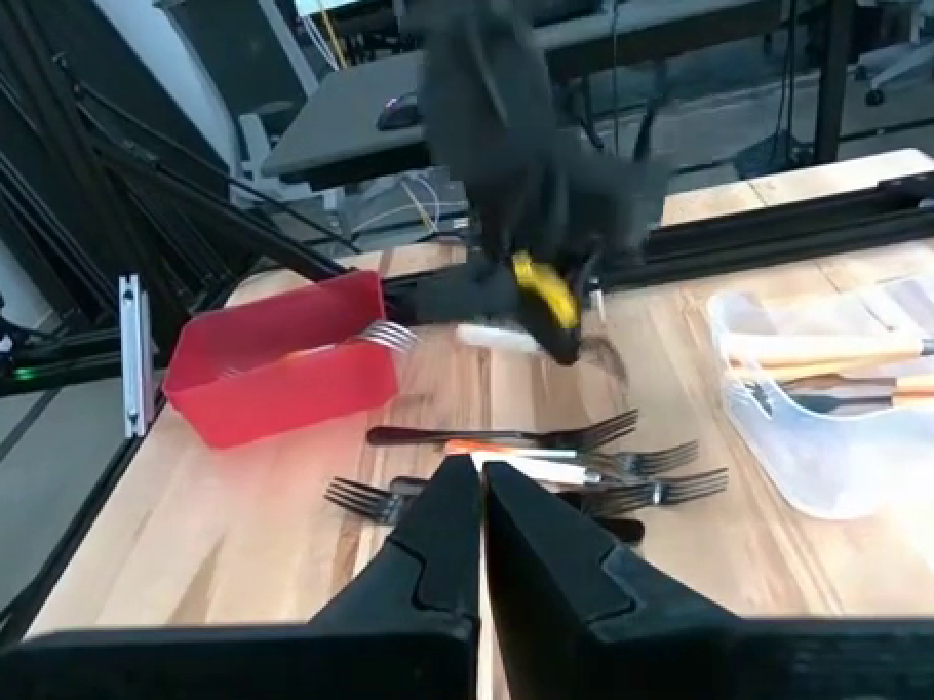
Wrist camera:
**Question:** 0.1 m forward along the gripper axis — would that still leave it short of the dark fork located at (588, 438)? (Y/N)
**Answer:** Y

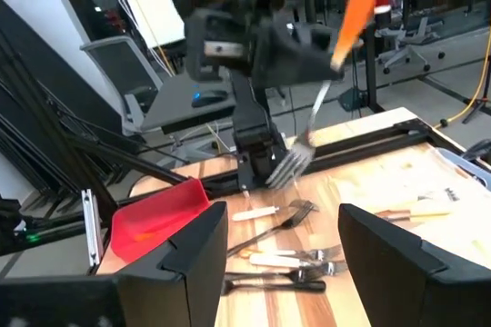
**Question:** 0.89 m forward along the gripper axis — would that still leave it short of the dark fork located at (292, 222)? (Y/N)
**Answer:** N

